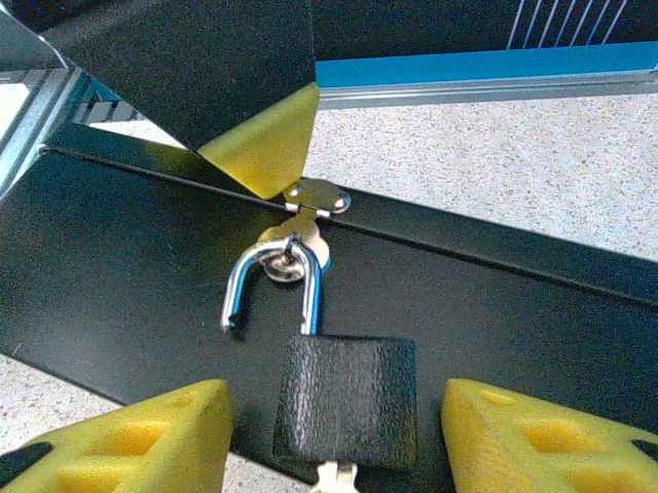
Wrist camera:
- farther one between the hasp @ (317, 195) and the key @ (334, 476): The hasp.
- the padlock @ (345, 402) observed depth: 3.3 inches.
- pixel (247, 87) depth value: 3.7 inches.
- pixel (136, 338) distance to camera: 4.4 inches.
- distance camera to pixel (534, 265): 4.6 inches.
